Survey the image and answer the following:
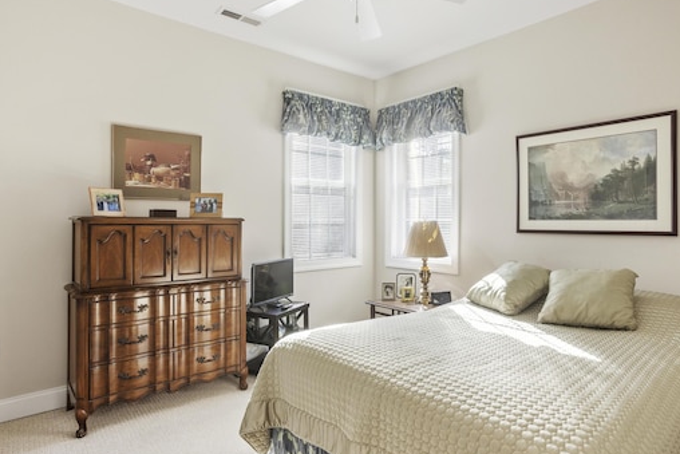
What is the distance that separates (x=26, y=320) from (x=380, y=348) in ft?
7.98

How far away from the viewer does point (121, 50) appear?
3261mm

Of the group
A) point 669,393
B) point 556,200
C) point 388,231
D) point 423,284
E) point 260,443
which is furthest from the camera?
point 388,231

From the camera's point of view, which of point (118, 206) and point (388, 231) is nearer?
point (118, 206)

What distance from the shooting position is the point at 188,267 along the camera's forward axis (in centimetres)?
311

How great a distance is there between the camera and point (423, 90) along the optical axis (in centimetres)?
419

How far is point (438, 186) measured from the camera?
13.5 ft

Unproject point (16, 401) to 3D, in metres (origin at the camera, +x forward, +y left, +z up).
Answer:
(2.95, 2.03, -1.10)

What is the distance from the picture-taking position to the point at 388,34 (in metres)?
3.71

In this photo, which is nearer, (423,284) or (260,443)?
(260,443)

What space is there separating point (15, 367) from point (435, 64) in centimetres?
400

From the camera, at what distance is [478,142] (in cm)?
371

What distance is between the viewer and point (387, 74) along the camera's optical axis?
4579 mm

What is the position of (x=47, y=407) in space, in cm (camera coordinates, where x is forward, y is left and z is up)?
(305, 191, -119)

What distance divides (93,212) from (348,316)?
254 centimetres

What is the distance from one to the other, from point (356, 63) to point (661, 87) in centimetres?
268

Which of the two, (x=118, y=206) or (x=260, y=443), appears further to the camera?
(x=118, y=206)

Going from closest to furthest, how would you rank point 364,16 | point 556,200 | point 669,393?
point 669,393
point 364,16
point 556,200

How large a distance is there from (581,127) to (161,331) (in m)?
3.22

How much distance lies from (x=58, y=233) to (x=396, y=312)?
2.55 meters

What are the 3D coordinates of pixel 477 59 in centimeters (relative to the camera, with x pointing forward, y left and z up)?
(371, -120, 146)

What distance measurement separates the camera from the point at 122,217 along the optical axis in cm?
286

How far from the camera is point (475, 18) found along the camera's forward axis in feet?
10.9
